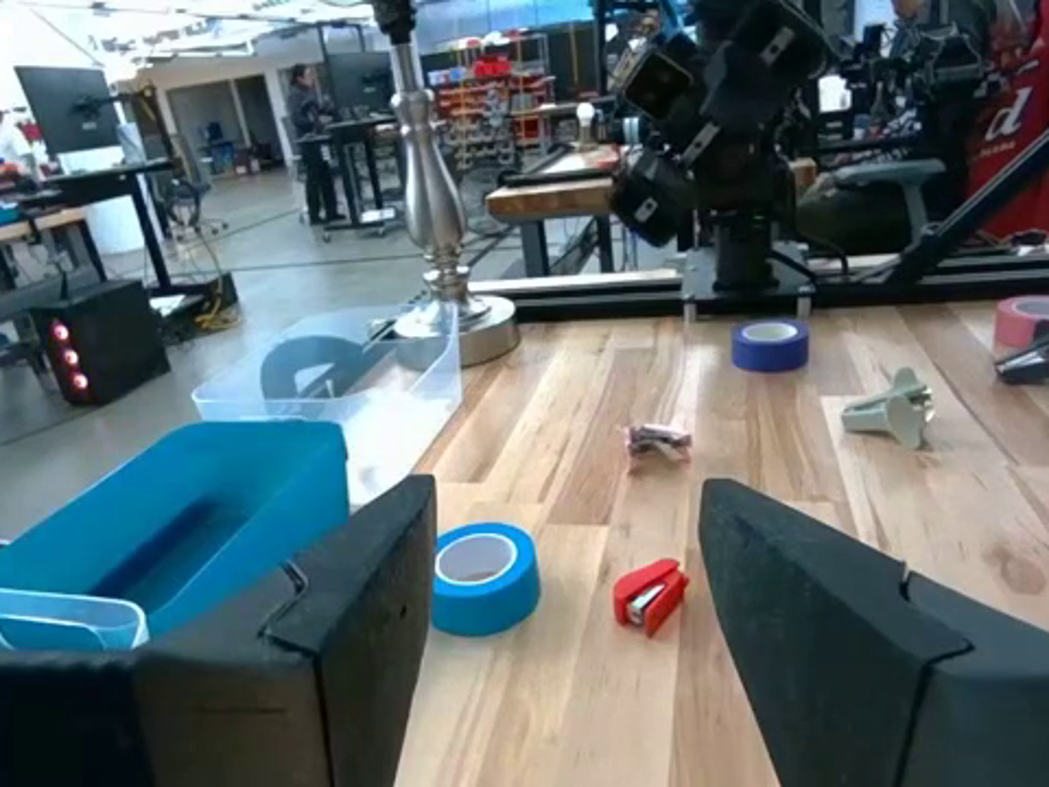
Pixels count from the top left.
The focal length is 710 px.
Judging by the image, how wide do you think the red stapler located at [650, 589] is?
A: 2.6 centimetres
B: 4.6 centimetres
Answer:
A
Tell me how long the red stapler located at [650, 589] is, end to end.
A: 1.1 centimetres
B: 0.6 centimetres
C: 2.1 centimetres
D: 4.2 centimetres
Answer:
D
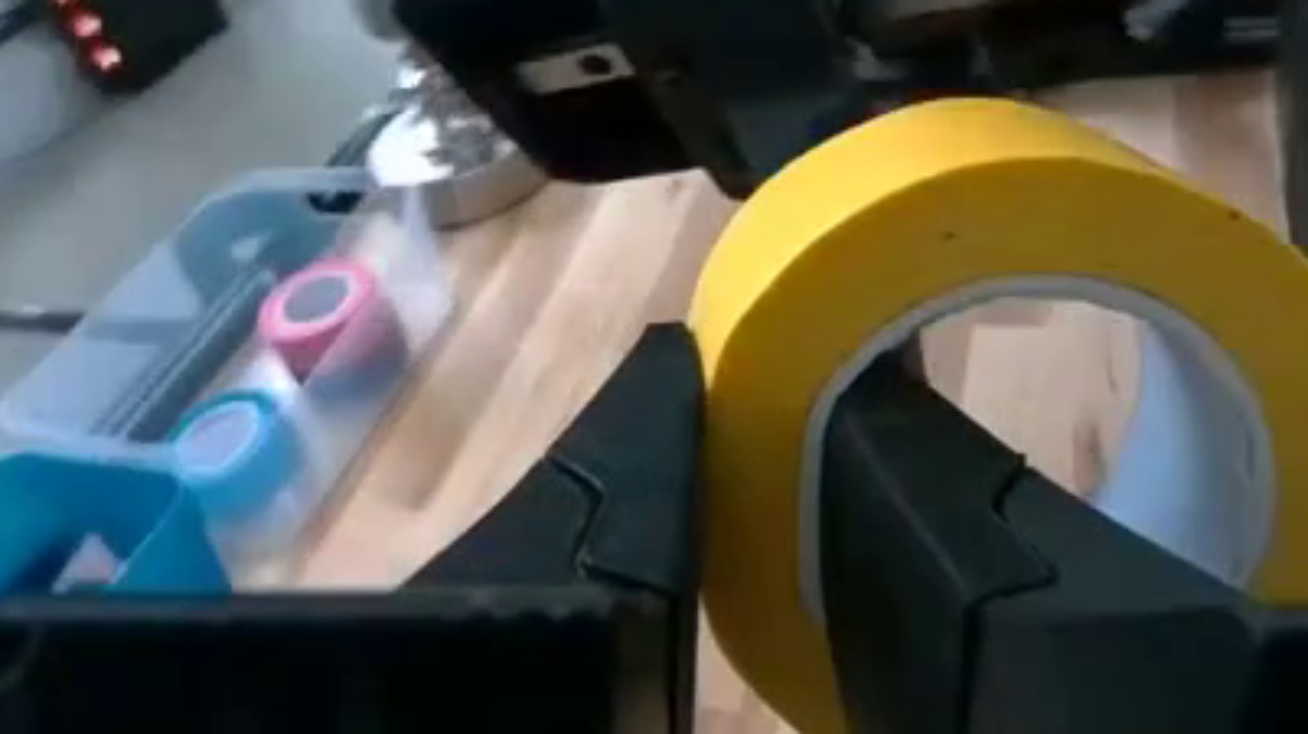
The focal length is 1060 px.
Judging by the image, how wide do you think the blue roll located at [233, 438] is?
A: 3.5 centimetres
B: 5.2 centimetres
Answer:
B
